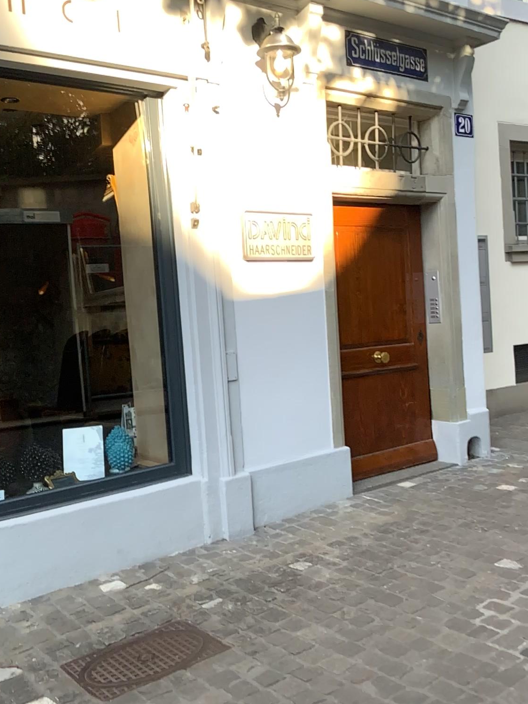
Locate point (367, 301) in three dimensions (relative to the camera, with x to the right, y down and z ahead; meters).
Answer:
(0.67, -0.32, 4.88)

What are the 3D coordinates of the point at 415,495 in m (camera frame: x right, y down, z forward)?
(0.99, 0.93, 4.92)

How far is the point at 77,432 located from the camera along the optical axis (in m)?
4.14

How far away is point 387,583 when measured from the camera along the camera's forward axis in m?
3.46

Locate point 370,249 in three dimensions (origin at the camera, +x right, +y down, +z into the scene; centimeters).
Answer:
(68, -66, 483)

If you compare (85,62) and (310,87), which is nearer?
(85,62)

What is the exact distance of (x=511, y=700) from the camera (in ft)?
8.01

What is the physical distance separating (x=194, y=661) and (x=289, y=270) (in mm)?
2159

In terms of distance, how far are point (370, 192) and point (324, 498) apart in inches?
74.0

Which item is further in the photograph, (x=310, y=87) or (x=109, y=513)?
(x=310, y=87)

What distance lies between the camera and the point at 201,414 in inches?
156

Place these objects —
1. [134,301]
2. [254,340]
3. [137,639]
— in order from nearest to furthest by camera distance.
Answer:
[137,639]
[254,340]
[134,301]

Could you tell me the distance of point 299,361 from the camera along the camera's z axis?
4.30 meters

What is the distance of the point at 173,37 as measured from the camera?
147 inches

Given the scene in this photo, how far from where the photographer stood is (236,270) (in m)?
4.02

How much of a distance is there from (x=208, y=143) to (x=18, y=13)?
3.62ft

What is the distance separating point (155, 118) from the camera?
381 cm

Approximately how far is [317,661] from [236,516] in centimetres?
130

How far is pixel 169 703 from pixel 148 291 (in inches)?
94.7

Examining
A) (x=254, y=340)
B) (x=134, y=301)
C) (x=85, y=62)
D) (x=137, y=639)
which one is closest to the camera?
(x=137, y=639)

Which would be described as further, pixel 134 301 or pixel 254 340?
pixel 134 301

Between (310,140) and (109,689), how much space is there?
304 centimetres

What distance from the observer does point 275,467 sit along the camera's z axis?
164 inches
